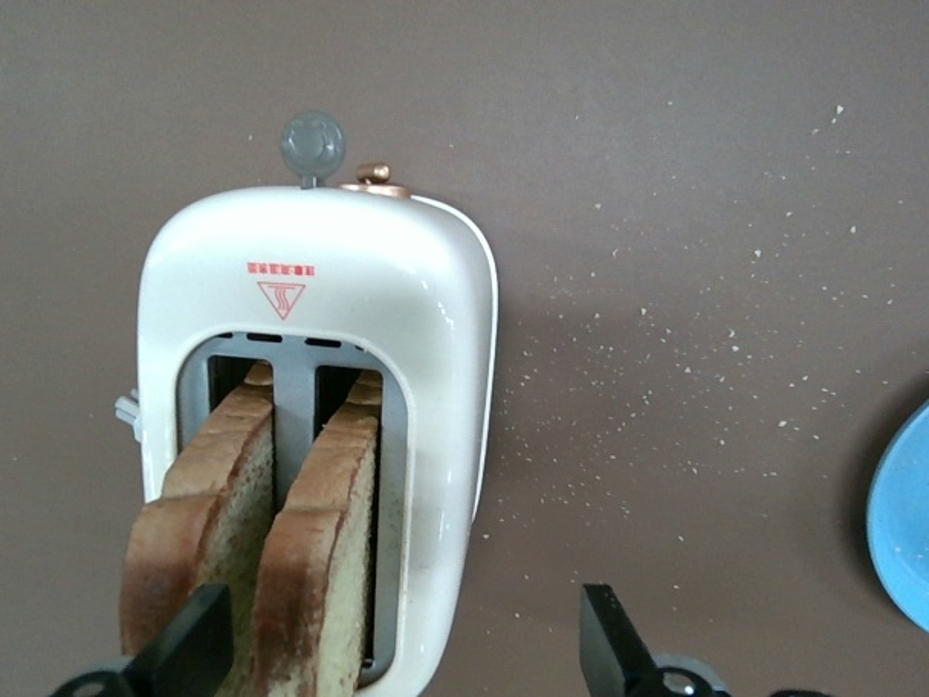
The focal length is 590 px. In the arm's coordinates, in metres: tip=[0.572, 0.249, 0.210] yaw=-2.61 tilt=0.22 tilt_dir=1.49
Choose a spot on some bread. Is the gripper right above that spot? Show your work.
Bread: at (312, 581)
Where the gripper would land: (437, 499)
Offset right in the image ≈ -0.024 m
Offset up in the image ≈ 0.008 m (measured parallel to the ground, though from here the point appears below the landing spot)
Image right, in the arm's axes = (cos(yaw), sin(yaw)) = (cos(-2.61), sin(-2.61)) = (-0.862, -0.507)
Image up, in the arm's axes = (-sin(yaw), cos(yaw)) = (0.507, -0.862)
Move = offset right × image right + offset up × image up = -0.024 × (-0.862, -0.507) + 0.008 × (0.507, -0.862) = (0.025, 0.005) m
New position = tip + move = (0.572, 0.249) + (0.025, 0.005) = (0.597, 0.254) m
Distance to move = √(0.025² + 0.005²) = 0.025 m
Lined up (within 0.02 m)? 0.025 ≥ 0.02, so no
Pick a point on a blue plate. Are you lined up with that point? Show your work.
Blue plate: at (900, 488)
Where the gripper would land: (437, 499)
Offset right in the image ≈ 0.255 m
Offset up in the image ≈ -0.060 m
Image right, in the arm's axes = (cos(yaw), sin(yaw)) = (cos(-2.61), sin(-2.61)) = (-0.862, -0.507)
Image up, in the arm's axes = (-sin(yaw), cos(yaw)) = (0.507, -0.862)
Move = offset right × image right + offset up × image up = 0.255 × (-0.862, -0.507) + (-0.060) × (0.507, -0.862) = (-0.250, -0.078) m
New position = tip + move = (0.572, 0.249) + (-0.250, -0.078) = (0.322, 0.171) m
Distance to move = √((-0.250)² + (-0.078)²) = 0.262 m
Lined up (within 0.02 m)? 0.262 ≥ 0.02, so no
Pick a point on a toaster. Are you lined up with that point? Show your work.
Toaster: at (320, 282)
Where the gripper would land: (437, 499)
Offset right in the image ≈ -0.038 m
Offset up in the image ≈ 0.081 m
Image right, in the arm's axes = (cos(yaw), sin(yaw)) = (cos(-2.61), sin(-2.61)) = (-0.862, -0.507)
Image up, in the arm's axes = (-sin(yaw), cos(yaw)) = (0.507, -0.862)
Move = offset right × image right + offset up × image up = -0.038 × (-0.862, -0.507) + 0.081 × (0.507, -0.862) = (0.074, -0.051) m
New position = tip + move = (0.572, 0.249) + (0.074, -0.051) = (0.646, 0.198) m
Distance to move = √(0.074² + (-0.051)²) = 0.090 m
Lined up (within 0.02 m)? 0.090 ≥ 0.02, so no
